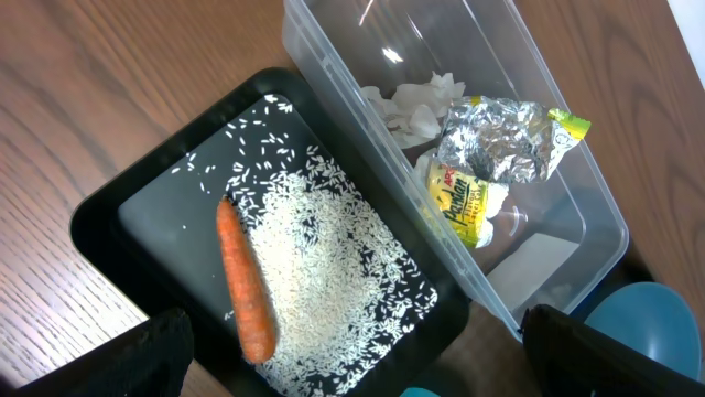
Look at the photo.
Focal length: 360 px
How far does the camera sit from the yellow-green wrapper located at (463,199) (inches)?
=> About 12.2 inches.
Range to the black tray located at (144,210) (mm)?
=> About 269 millimetres.
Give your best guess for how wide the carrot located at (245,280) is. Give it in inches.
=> About 1.0 inches.
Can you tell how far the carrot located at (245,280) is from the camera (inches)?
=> About 10.7 inches.
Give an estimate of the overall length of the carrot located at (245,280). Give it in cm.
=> About 13.0 centimetres.
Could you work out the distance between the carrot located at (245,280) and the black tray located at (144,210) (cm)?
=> About 9.3 centimetres.
